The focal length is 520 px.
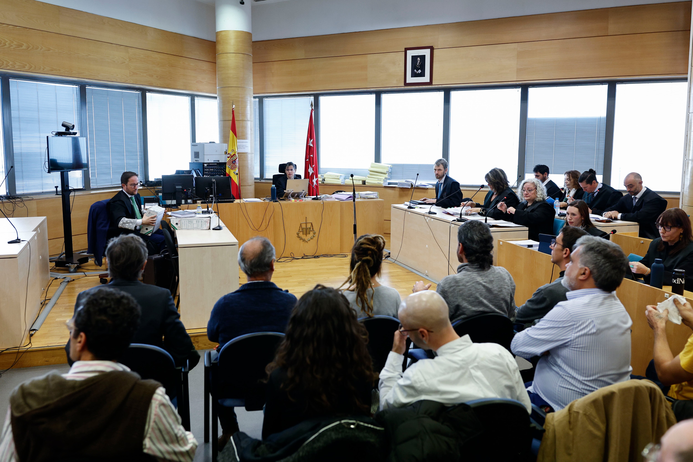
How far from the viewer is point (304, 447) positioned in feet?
4.36

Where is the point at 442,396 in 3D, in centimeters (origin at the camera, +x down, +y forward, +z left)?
(53, 167, -31)

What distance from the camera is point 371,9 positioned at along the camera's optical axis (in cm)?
835

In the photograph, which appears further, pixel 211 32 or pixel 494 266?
pixel 211 32

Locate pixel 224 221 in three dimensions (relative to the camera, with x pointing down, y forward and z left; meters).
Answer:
(-0.13, 6.83, 1.60)

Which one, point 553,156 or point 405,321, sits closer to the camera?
point 405,321

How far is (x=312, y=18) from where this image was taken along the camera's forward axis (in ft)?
28.5

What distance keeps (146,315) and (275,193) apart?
15.4 ft

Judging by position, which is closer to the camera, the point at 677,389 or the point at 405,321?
the point at 405,321

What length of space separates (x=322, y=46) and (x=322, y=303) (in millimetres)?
7805

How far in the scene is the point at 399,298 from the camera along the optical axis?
260 centimetres

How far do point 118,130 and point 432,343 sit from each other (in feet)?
24.1

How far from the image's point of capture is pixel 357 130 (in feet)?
29.3

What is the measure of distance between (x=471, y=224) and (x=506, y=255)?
6.97 feet

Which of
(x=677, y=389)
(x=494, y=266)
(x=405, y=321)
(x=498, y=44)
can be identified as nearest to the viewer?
(x=405, y=321)

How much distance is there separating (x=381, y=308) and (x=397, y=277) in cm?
358

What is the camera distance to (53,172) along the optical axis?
6543 mm

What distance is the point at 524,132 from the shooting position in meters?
7.97

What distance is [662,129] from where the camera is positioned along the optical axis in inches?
290

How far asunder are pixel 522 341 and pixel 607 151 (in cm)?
642

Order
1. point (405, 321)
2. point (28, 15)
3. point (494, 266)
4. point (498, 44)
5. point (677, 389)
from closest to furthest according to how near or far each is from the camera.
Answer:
point (405, 321), point (677, 389), point (494, 266), point (28, 15), point (498, 44)

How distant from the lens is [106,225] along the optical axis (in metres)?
5.25

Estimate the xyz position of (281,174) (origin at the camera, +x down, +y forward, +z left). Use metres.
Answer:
(-0.89, 8.20, 1.02)
